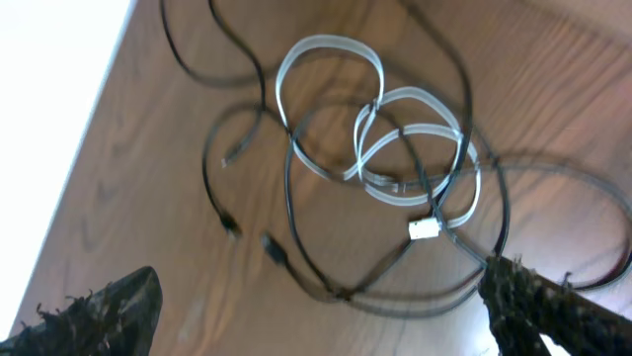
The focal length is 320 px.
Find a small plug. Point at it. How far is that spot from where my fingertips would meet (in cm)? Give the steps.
Where the fingertips would meet: at (312, 294), depth ≈ 9.5 cm
Small plug: at (275, 251), depth ≈ 37.6 cm
Forward = object depth − fingertip depth = 37.6 − 9.5 = 28.1 cm
Right of the fingertips ≈ -4.4 cm
Down from the fingertips ≈ 5.3 cm
Straight-line distance = √(forward² + right² + down²) = √(28.1² + (-4.4)² + 5.3²) = 28.9 cm
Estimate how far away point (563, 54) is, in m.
0.262
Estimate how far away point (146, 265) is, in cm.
45.9
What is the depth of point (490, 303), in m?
0.090
